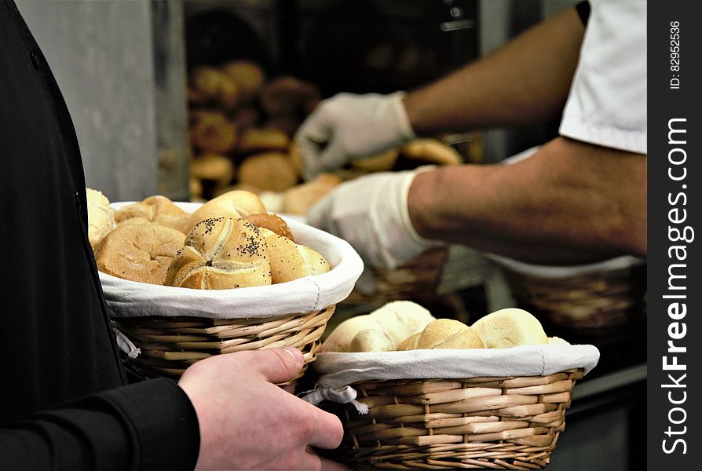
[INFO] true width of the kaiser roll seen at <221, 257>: 3.2 in
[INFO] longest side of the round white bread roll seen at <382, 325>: 4.3 in
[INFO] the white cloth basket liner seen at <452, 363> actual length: 9.6 in
